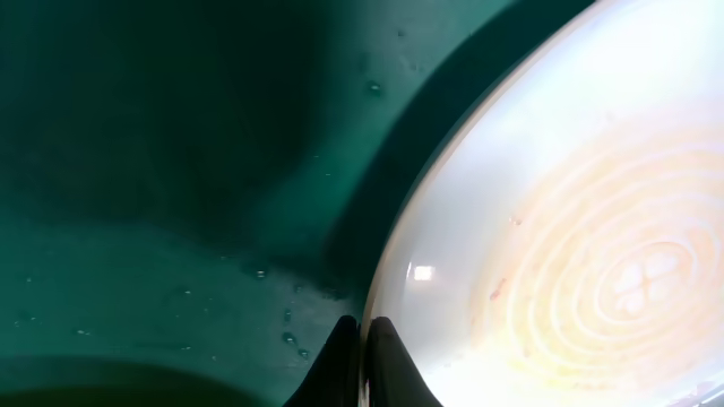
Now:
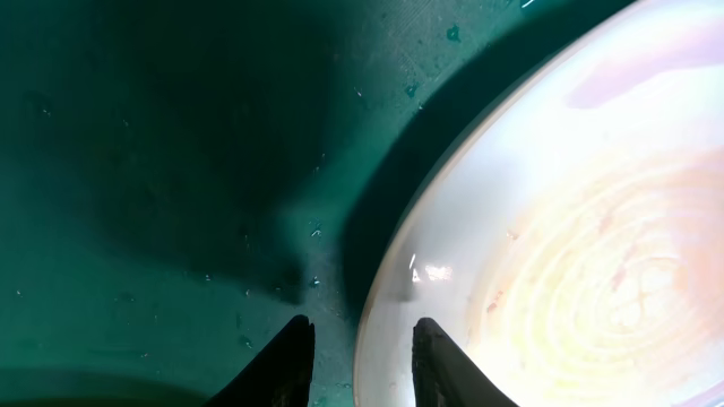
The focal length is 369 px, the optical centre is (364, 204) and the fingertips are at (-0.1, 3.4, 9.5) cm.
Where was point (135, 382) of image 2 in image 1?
[176, 374]
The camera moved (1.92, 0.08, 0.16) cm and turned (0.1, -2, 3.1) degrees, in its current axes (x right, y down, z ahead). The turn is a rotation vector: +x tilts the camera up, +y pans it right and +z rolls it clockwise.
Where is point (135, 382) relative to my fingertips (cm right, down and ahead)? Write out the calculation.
Match in image 1: (176, 374)
Lens distortion: small
Without the rotation = (176, 374) rotated by (-0.1, 2, -3.1) degrees = (201, 381)
Shift in x = 201 - 135 = 66 px
Pixels from centre = 201 - 364 = -163 px
Depth = (focal length * move right - pixels from centre * move ahead) / shift = (369 * 1.92 - (-163) * 0.16) / 66 = (708.48 - (-26.08)) / 66 = 734.56 / 66 = 11.1 cm
Right of the camera = (x - centre x) * depth / focal length = (135 - 364) * 11.1 / 369 = -6.9 cm
Down from the camera = (y - centre y) * depth / focal length = (382 - 204) * 11.1 / 369 = 5.4 cm
Offset = (right, down, depth) - fingertips = (-6.9, 5.4, 11.1) - (-0.1, 3.4, 9.5) = (-6.8, 2.0, 1.6) cm
Between the fingers? no
